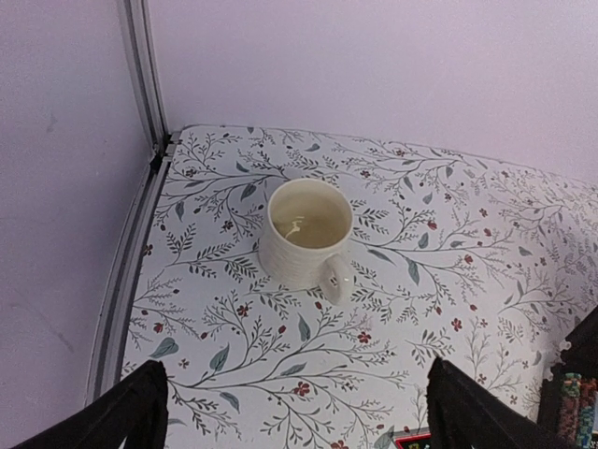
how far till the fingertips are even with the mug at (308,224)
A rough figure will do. 28 cm.
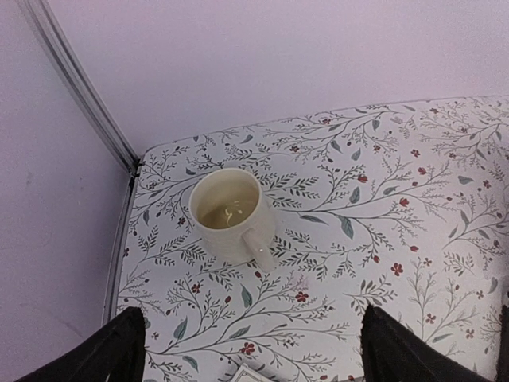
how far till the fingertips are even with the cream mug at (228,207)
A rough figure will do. 27 cm.
